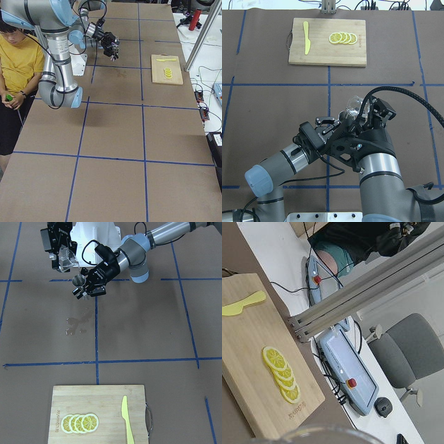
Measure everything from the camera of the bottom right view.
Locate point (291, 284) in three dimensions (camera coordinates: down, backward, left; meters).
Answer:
(-0.167, -1.137, 0.145)

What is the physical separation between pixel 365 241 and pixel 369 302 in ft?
3.29

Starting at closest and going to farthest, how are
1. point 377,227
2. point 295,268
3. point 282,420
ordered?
point 282,420, point 295,268, point 377,227

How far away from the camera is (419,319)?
2.24 metres

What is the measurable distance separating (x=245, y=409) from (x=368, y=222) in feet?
4.14

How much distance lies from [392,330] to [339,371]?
1302 mm

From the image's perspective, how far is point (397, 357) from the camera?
2.31 meters

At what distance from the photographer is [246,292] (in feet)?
2.18

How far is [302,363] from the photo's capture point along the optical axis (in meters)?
0.73

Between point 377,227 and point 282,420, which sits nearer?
point 282,420

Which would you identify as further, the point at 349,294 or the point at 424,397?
the point at 424,397

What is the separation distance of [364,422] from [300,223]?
844 mm

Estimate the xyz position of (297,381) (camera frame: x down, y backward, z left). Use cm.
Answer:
(10.2, -67.4, 7.3)

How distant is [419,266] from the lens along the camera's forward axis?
0.66 meters

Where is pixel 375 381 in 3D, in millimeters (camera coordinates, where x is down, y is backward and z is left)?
(198, -1362, -172)

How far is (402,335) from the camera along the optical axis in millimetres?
2303

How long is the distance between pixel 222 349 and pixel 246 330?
90 millimetres

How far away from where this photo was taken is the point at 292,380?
646mm

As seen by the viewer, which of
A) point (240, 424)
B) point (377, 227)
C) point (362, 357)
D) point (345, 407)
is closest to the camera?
point (240, 424)

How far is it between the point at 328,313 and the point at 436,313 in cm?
199.2

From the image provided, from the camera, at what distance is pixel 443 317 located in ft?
8.41

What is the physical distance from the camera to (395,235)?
1.33 metres

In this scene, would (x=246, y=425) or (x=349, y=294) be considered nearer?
(x=246, y=425)
